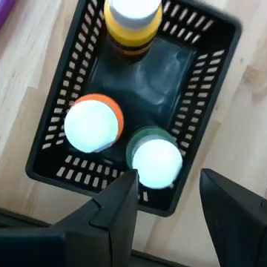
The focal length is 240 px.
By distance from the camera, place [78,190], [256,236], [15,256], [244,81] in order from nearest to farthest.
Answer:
[15,256] → [256,236] → [78,190] → [244,81]

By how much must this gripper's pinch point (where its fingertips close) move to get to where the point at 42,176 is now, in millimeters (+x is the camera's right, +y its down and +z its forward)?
(-78, 9, 57)

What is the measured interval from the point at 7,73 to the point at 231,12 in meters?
0.204

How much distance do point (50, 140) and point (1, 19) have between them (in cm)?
10.8

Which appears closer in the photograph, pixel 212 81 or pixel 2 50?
pixel 212 81

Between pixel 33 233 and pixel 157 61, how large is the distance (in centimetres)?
19.8

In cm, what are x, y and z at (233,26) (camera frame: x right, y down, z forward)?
(7.0, -7.5, 16.5)

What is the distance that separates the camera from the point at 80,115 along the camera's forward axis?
0.116 metres

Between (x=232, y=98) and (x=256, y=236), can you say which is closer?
(x=256, y=236)

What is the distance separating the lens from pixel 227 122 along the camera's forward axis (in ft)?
0.750

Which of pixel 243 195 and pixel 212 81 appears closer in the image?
pixel 243 195

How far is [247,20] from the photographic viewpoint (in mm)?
217

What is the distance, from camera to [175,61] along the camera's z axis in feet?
0.705

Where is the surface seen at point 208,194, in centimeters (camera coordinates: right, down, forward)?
(2.9, 2.4, 9.2)

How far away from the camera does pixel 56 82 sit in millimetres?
161

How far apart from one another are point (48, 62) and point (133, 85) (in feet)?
0.245

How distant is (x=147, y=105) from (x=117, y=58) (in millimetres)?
48

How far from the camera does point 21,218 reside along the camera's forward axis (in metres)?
0.219

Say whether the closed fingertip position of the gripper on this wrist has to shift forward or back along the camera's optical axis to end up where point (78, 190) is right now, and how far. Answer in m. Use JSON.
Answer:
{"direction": "forward", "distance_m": 0.063}

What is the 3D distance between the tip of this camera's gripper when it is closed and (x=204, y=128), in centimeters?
8.0

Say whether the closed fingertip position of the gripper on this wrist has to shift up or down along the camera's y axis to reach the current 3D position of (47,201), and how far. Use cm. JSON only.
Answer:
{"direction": "down", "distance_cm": 4.2}

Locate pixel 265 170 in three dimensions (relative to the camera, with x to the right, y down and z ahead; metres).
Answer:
(0.137, 0.038, 0.239)

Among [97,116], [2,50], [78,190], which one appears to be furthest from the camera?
[2,50]

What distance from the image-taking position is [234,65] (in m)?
0.222

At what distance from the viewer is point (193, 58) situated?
21.4 centimetres

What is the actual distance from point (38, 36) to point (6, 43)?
0.086 ft

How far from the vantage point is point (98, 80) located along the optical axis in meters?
0.213
